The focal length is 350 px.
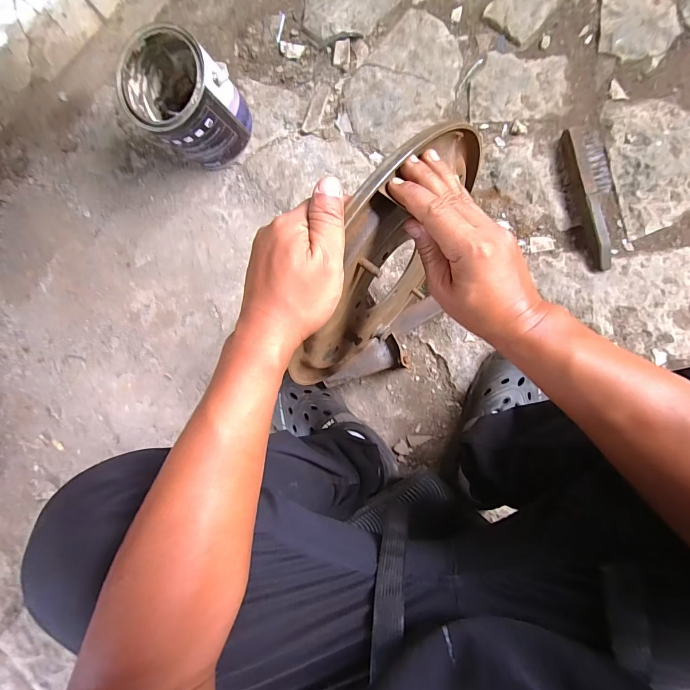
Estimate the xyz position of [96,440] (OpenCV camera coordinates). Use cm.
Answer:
(-49.0, 18.9, 69.7)

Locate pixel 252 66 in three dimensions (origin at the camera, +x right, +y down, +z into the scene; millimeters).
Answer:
(-177, -531, 673)

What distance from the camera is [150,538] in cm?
20.5

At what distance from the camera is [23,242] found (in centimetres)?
69.0

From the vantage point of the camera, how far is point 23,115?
27.24 inches

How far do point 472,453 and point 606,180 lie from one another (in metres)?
0.482

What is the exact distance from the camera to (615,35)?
57.5 cm

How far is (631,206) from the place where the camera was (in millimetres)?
577

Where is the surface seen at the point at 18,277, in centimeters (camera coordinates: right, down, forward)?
(-64.3, -13.3, 69.4)

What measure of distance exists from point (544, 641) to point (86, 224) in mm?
888

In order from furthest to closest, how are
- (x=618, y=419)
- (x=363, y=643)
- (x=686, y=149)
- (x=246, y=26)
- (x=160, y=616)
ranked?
(x=246, y=26), (x=686, y=149), (x=363, y=643), (x=618, y=419), (x=160, y=616)

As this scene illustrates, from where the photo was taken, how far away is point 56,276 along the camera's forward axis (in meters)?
0.690

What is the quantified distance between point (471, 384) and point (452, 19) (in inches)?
24.97

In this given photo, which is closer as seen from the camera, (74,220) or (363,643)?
(363,643)

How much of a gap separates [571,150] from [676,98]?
0.193 meters

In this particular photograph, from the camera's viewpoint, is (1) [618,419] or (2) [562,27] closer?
(1) [618,419]

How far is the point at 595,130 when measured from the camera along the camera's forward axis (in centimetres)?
58.5

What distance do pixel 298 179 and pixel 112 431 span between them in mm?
601

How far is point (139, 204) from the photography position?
0.682 metres

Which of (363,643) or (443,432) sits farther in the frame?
(443,432)

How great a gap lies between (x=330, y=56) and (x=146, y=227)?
47.1 centimetres

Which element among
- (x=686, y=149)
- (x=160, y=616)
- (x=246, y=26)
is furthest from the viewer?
(x=246, y=26)

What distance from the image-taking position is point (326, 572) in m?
0.304
